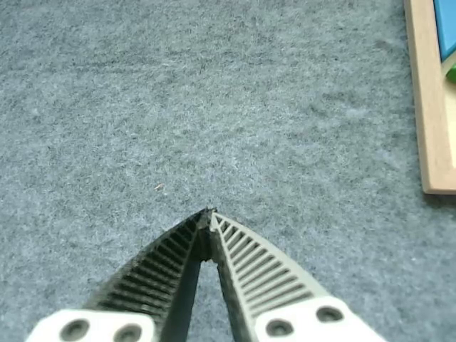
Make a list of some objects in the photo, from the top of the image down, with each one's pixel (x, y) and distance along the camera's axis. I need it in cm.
1. blue block: [445, 10]; 15.4 cm
2. green block: [451, 75]; 14.8 cm
3. wooden tray: [434, 96]; 14.4 cm

